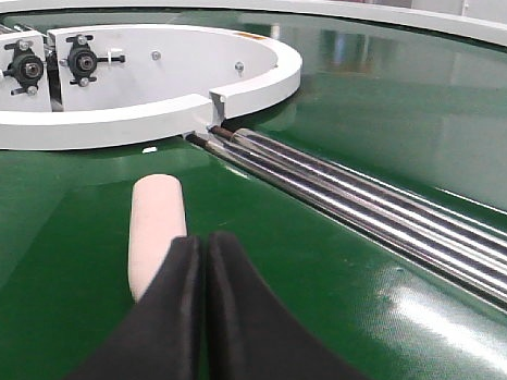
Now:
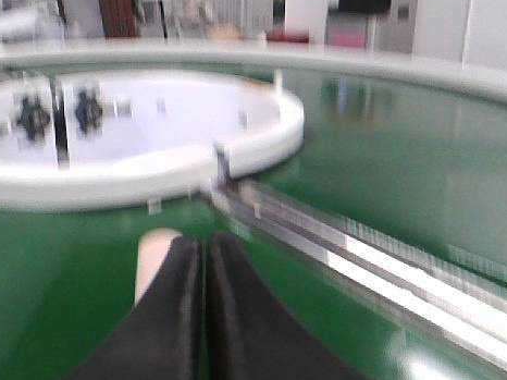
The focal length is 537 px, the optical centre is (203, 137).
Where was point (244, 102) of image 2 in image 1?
[240, 53]
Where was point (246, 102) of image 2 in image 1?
[242, 53]
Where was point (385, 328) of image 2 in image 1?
[378, 261]
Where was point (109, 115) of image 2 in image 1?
[102, 65]
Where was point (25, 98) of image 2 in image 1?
[17, 50]
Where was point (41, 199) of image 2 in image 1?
[35, 143]
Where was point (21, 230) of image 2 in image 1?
[15, 172]
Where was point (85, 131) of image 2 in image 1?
[78, 79]
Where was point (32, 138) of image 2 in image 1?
[25, 89]
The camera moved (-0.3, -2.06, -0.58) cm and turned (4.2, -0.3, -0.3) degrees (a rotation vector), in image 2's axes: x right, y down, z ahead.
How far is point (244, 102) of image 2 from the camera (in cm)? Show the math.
In image 1: (240, 53)
Lens distortion: small
Without the rotation = (240, 53) rotated by (-4.2, 0.3, 0.3) degrees = (243, 93)
Shift in y = 93 − 102 = -9 px, too small to triangulate
Depth by eye ≈ 104.9 cm
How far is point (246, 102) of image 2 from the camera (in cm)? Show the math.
In image 1: (242, 53)
Lens distortion: small
Without the rotation = (242, 53) rotated by (-4.2, 0.3, 0.3) degrees = (245, 93)
Shift in y = 93 − 102 = -9 px, too small to triangulate
Depth by eye ≈ 104.3 cm
